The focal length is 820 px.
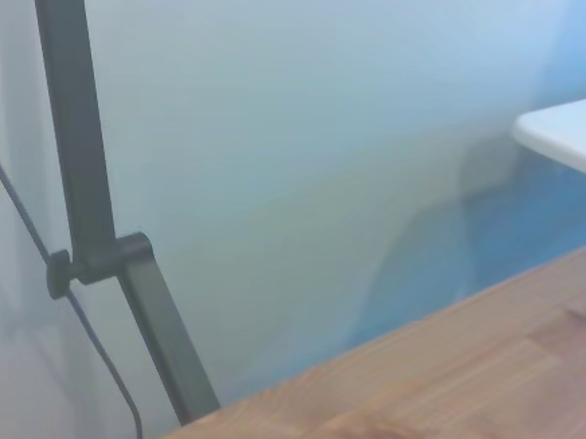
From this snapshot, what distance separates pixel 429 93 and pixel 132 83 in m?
0.42

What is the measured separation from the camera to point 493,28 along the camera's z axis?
103.7cm

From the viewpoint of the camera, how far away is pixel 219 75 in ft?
2.54

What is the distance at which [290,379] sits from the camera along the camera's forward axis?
53.5 cm

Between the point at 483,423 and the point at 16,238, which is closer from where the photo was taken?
the point at 483,423

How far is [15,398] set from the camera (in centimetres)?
78.1

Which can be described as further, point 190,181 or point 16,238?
point 190,181

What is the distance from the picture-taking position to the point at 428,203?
1.12 metres

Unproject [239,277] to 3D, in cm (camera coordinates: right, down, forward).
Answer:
(-6.0, 6.6, 92.9)

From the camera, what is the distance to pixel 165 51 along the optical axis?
72.1 centimetres

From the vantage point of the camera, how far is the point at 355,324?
1.13 m

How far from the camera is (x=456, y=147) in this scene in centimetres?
110.3

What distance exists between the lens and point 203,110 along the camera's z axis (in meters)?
0.78

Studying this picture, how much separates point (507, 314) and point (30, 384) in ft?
1.47

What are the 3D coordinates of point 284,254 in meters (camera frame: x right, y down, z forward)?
(-0.010, 0.041, 0.964)

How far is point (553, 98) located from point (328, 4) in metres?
0.51

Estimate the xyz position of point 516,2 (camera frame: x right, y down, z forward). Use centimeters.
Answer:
(27.5, -26.9, 104.3)

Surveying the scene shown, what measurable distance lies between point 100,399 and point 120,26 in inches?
15.71

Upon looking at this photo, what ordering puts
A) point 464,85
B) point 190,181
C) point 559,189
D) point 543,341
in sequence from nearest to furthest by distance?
point 543,341 < point 190,181 < point 464,85 < point 559,189

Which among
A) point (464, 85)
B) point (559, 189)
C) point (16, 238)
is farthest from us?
point (559, 189)

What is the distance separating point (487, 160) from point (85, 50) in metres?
0.76

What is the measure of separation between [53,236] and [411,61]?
0.46 metres

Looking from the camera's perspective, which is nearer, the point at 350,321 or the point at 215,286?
the point at 215,286
